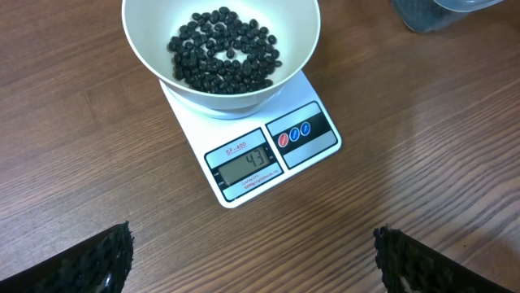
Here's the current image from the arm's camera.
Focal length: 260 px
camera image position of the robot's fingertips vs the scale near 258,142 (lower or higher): lower
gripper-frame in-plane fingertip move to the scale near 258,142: left: 2 millimetres and down: 47 millimetres
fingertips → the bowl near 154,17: 242 millimetres
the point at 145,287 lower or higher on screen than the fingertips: lower
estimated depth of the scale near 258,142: 279 millimetres
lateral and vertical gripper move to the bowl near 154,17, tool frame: left: 101 millimetres and up: 73 millimetres
